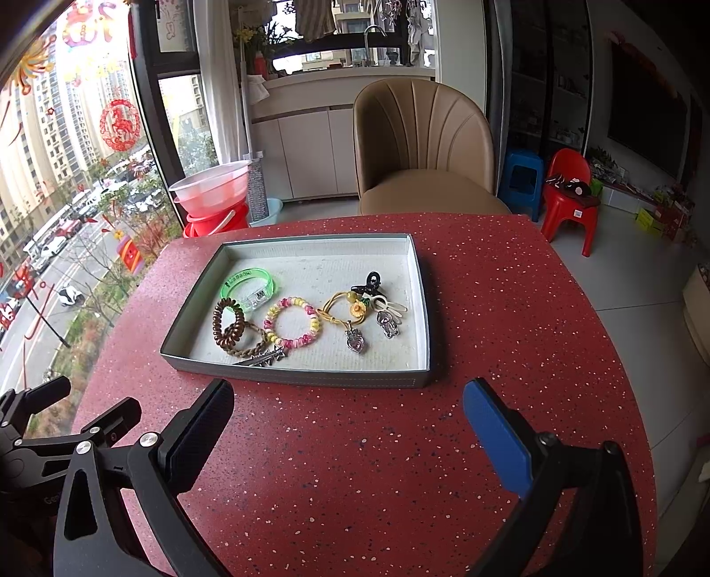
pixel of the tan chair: (422, 142)
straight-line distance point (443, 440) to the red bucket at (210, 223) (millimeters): 1163
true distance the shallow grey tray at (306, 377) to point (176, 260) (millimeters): 391
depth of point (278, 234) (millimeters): 466
